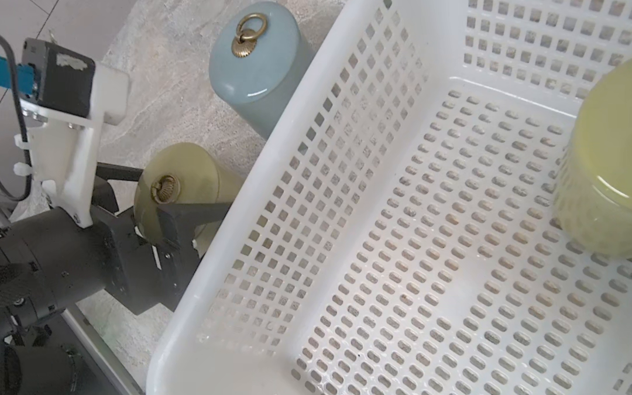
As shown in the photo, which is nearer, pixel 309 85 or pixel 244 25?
pixel 309 85

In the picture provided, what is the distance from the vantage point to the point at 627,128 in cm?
18.4

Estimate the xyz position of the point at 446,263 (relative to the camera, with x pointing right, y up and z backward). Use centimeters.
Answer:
(10.2, -4.9, -29.8)

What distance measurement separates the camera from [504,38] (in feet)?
0.92

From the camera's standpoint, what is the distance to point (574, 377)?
0.767 feet

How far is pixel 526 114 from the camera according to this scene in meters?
0.30

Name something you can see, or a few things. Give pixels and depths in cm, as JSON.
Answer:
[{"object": "white perforated basket", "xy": [209, 263], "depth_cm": 25.8}]

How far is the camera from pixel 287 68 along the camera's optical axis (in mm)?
310

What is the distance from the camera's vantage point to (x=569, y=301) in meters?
0.25

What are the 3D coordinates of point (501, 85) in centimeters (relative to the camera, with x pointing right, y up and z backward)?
(14.3, 7.8, -31.1)

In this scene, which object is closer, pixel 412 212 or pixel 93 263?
pixel 93 263

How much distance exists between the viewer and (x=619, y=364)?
0.22 metres

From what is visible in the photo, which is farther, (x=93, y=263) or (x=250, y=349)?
(x=250, y=349)

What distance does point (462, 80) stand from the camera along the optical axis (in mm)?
335

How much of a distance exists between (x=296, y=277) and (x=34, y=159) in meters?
0.19

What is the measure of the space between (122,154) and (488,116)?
1.371 feet

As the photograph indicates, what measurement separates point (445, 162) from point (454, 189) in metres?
0.02

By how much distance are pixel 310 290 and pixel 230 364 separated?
8.4 centimetres
